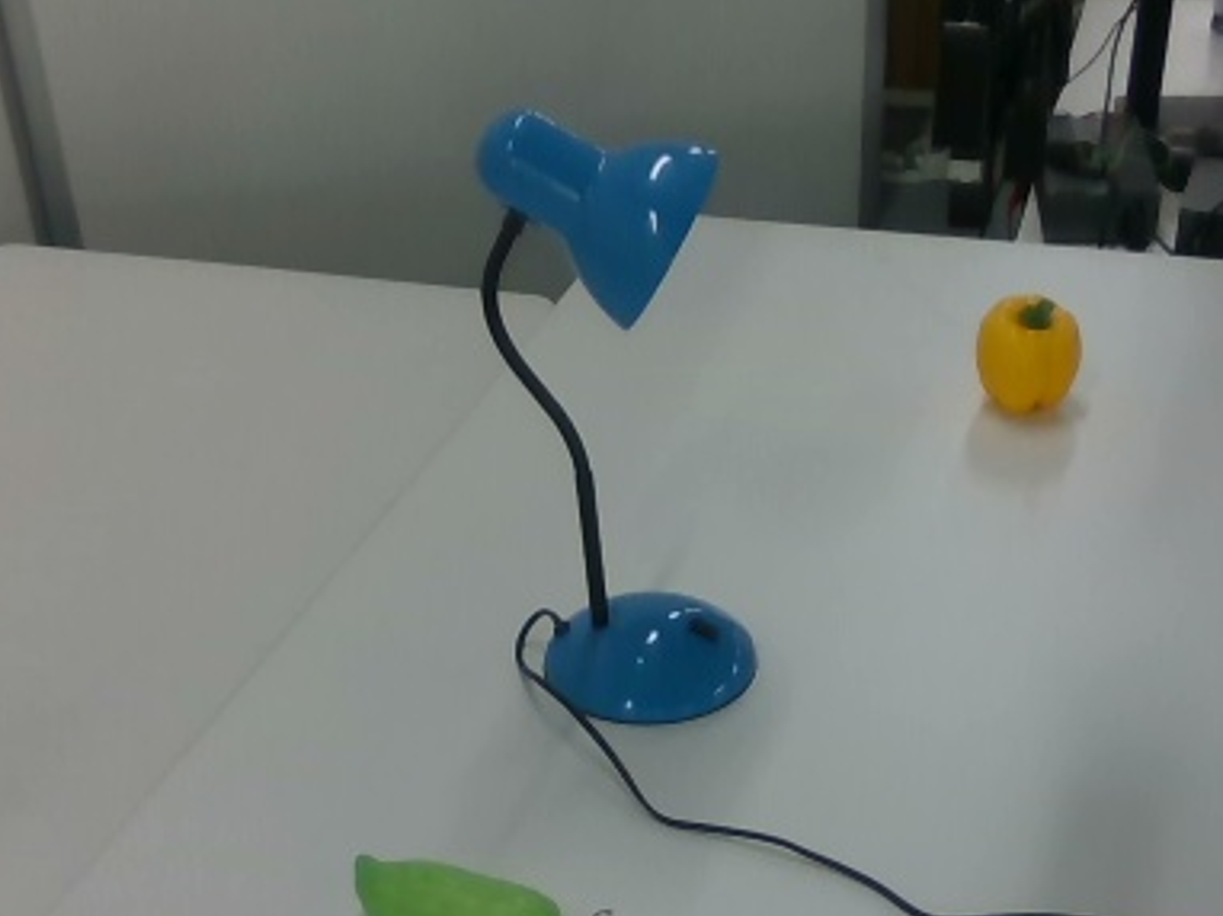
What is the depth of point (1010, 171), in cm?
108.1
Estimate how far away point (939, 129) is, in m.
0.967
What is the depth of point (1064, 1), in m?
1.037
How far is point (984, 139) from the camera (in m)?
0.963
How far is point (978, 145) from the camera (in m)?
0.961
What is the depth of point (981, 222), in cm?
100.6
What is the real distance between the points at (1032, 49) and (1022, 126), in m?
0.086
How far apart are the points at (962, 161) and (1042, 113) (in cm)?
10.4
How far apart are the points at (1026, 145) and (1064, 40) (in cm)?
5.7
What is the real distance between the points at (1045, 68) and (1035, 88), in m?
0.031
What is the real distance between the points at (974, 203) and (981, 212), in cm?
1.0
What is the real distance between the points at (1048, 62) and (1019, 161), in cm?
6.6
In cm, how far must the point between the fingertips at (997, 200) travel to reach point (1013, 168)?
4.4
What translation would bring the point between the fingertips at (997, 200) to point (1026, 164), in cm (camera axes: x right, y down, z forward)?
2.1, -2.7, 2.7
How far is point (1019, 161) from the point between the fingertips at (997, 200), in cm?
4.4
